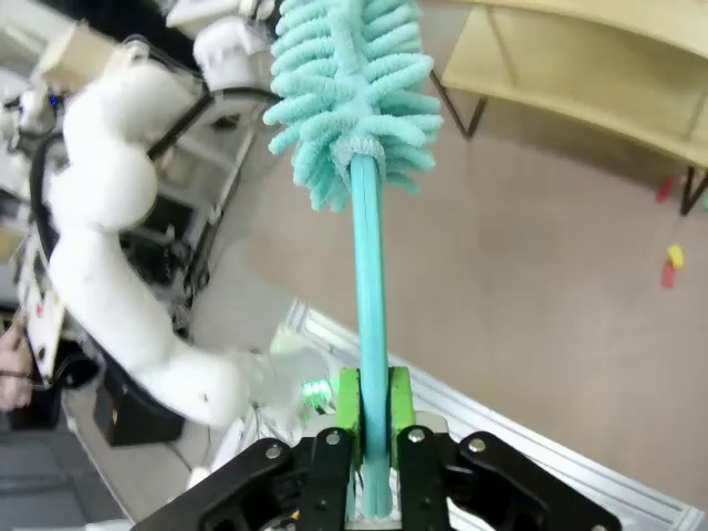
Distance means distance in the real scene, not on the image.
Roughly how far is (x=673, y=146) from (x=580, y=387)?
354mm

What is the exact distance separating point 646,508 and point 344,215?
74.8 cm

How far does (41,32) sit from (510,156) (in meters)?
2.178

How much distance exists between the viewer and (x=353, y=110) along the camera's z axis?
140 mm

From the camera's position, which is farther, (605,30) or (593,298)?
(593,298)

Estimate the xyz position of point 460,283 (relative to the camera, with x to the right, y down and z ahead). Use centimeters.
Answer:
(19.1, 1.2, 63.3)

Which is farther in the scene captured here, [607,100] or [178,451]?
[178,451]

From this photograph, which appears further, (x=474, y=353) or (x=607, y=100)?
(x=474, y=353)

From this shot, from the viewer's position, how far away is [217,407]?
0.566 m

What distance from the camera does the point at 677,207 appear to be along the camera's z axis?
43.9cm

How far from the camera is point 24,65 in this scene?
1.212 m

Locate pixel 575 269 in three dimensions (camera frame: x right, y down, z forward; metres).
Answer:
(0.344, -0.011, 0.528)

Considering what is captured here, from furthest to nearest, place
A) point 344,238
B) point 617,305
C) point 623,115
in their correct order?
point 344,238 > point 617,305 > point 623,115

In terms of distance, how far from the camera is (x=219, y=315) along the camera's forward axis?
2.213 m

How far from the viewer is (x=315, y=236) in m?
0.820

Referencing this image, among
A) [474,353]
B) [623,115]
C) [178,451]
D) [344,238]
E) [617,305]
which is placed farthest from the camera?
[178,451]

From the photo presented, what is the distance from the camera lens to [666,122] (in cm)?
33.6

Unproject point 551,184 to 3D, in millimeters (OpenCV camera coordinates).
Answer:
(327, -144, 563)

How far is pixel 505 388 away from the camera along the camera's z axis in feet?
1.856

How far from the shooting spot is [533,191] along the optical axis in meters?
0.578

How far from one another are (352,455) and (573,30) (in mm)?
582

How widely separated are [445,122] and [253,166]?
1.734m

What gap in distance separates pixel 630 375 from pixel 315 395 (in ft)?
1.927
